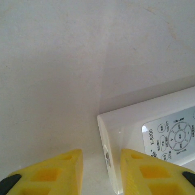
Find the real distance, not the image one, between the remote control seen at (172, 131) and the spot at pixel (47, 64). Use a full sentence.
The 3D distance between the remote control seen at (172, 131) and the spot at pixel (47, 64) comes to 8.9 centimeters.

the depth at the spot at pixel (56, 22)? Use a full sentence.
The distance from the camera to the spot at pixel (56, 22) is 8.8 centimeters.

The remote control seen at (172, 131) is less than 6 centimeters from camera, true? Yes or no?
No

